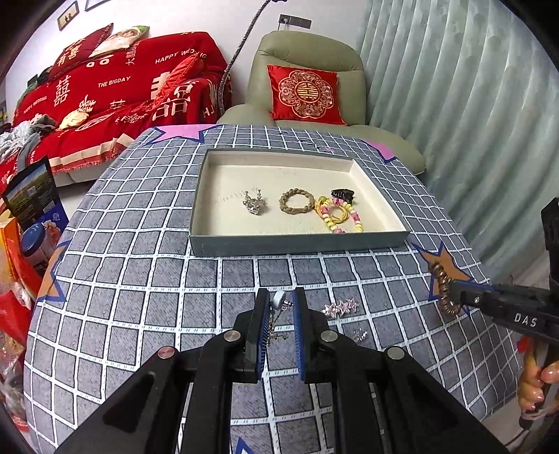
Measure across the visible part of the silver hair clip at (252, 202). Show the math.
True size: about 3.1 cm
Edges: (243, 204), (264, 200)
Size in pixels = sqrt((264 - 243)^2 + (204 - 200)^2) = 21 px
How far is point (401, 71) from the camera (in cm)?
86.1
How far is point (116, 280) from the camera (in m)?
0.187
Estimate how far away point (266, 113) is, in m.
0.910
